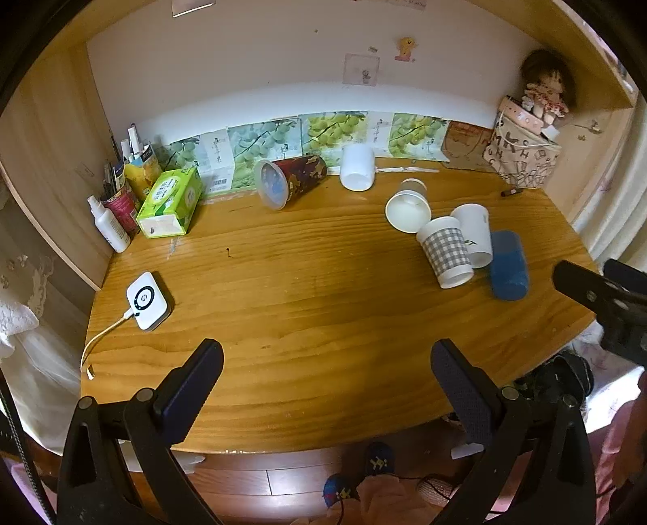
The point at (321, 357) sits 28 centimeters from the camera.
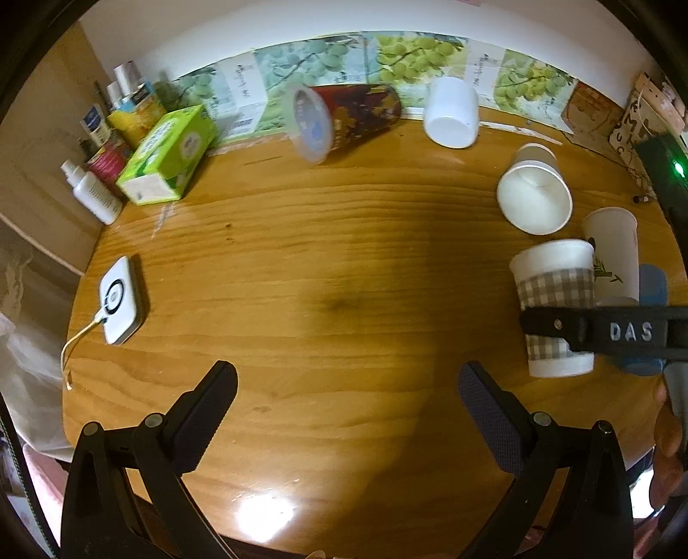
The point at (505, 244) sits 20 centimeters from the camera.
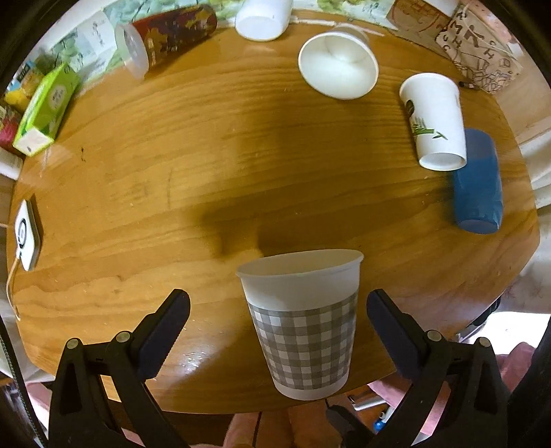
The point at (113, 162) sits 16 centimeters from the camera.
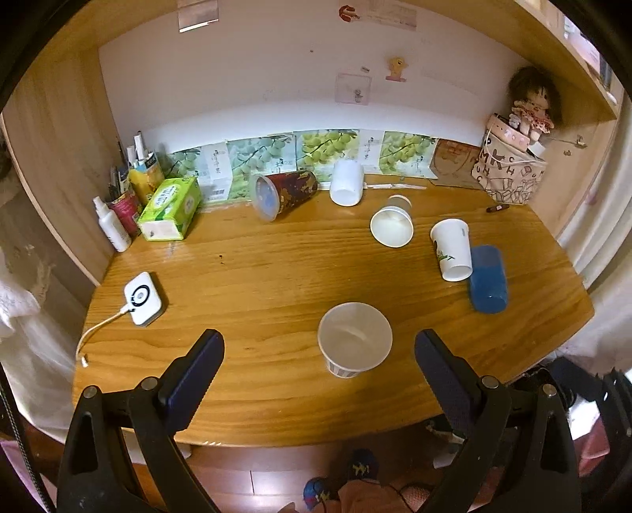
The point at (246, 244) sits 40 centimeters from the camera.
